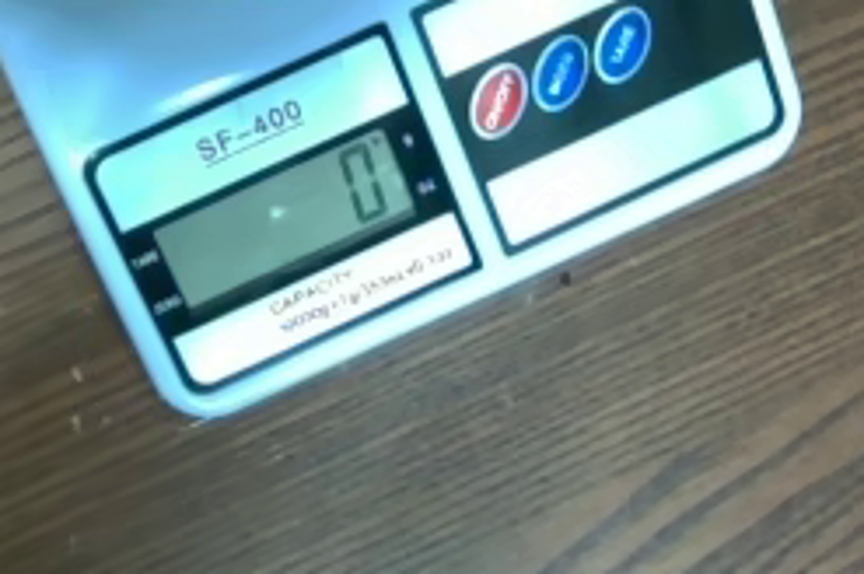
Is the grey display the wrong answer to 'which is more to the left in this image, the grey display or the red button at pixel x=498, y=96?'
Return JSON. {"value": "no"}
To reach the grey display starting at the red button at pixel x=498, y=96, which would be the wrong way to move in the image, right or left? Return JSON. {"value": "right"}
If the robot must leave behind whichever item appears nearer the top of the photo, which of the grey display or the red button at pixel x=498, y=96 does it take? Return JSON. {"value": "the grey display"}
